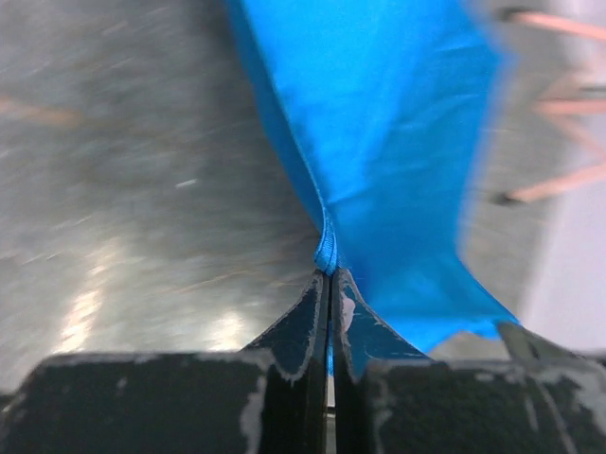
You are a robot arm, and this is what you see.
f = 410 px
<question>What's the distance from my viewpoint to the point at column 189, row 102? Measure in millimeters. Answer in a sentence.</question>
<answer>The camera is separated from the point at column 189, row 102 by 309 mm.</answer>
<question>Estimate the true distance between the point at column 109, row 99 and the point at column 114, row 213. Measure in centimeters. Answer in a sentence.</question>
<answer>The estimated distance from the point at column 114, row 213 to the point at column 109, row 99 is 7.4 cm.</answer>
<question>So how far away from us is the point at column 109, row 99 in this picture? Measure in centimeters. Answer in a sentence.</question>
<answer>The point at column 109, row 99 is at a depth of 27.6 cm.</answer>
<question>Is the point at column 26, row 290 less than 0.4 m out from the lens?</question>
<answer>Yep.</answer>
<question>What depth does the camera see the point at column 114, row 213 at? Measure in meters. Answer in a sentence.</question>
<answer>Seen from the camera, the point at column 114, row 213 lies at a depth of 0.287 m.</answer>
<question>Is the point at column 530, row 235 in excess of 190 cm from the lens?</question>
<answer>Nope.</answer>
